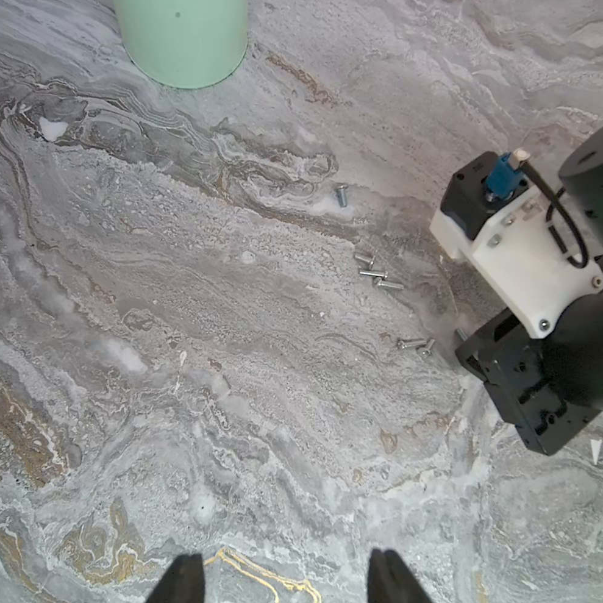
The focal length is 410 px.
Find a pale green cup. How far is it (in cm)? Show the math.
Location: (180, 19)
Edges: (119, 24), (246, 24)
Size in the image = 246 - 119 = 127 px
Actual size ≈ 9.4 cm
Depth = focal length × actual size / size in the image = 410 × 9.4 / 127 = 30.3 cm
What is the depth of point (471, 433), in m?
0.309
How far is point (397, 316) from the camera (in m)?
0.320
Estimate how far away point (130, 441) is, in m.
0.282
